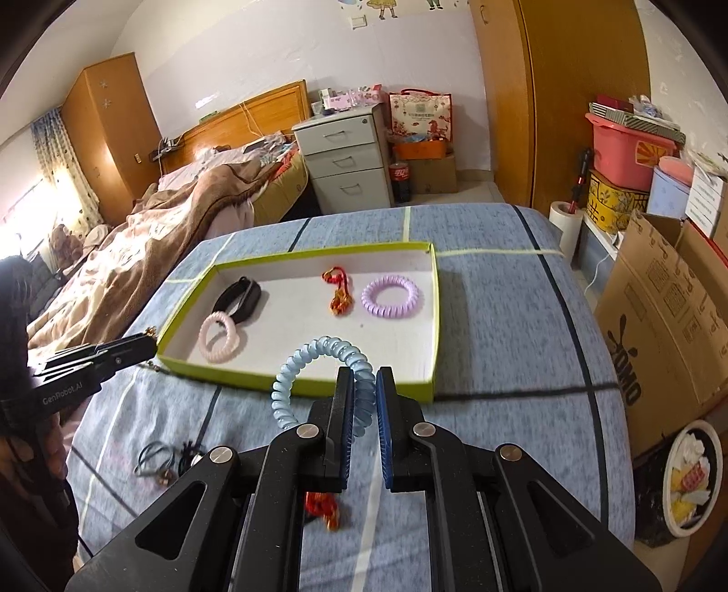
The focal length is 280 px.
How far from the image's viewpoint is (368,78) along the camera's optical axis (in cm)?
124.1

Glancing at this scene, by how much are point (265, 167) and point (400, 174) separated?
0.704m

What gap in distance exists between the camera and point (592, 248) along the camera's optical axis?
0.715 meters

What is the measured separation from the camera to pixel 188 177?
1469 millimetres

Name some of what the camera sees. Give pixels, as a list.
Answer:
- blue coil band (318,364)
- tray (434,318)

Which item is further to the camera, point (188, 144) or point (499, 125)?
point (188, 144)

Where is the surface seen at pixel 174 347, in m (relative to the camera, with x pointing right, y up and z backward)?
(-0.211, -0.046, -0.262)

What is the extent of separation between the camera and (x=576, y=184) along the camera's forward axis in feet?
2.334

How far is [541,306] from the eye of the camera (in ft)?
0.703

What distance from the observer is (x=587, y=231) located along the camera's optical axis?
73.2 cm

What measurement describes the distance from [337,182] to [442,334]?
4.246 feet

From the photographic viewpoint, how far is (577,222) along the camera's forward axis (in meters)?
0.745

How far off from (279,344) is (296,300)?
57 millimetres

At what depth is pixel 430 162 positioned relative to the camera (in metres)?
1.374

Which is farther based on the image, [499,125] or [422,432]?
[499,125]

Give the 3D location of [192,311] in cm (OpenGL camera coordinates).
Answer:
(-20.5, -0.6, -29.5)

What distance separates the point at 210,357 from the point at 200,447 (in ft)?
0.312

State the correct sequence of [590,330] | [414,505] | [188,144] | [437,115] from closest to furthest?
[414,505]
[590,330]
[437,115]
[188,144]
